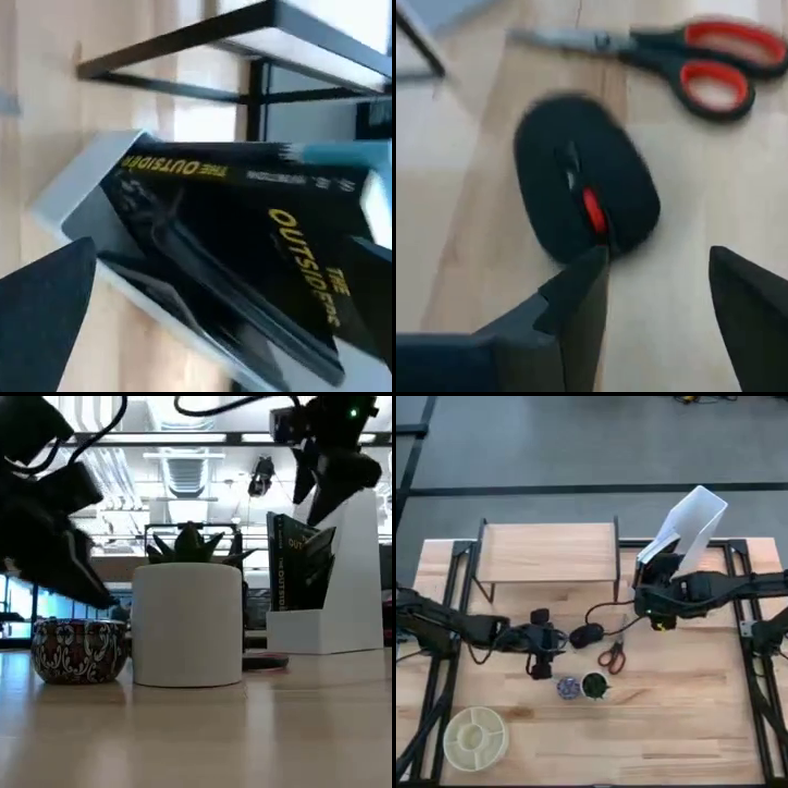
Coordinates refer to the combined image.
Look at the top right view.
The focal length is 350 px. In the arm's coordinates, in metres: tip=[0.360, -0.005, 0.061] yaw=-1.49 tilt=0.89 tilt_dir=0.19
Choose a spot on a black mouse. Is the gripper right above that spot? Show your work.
Black mouse: pixel (586, 190)
Where the gripper would land: (667, 307)
Gap right in the picture ≈ -0.031 m
Gap up in the picture ≈ 0.045 m
Picture right, in the arm's axes = (cos(yaw), sin(yaw)) = (cos(-1.49), sin(-1.49)) = (0.081, -0.997)
Picture up, in the arm's axes = (-sin(yaw), cos(yaw)) = (0.997, 0.081)
Move = gap right × picture right + gap up × picture up = -0.031 × (0.081, -0.997) + 0.045 × (0.997, 0.081) = (0.042, 0.035) m
New position = tip + move = (0.360, -0.005) + (0.042, 0.035) = (0.402, 0.030) m
Distance to move = √(0.042² + 0.035²) = 0.055 m
Lined up (within 0.02 m)? 0.055 ≥ 0.02, so no
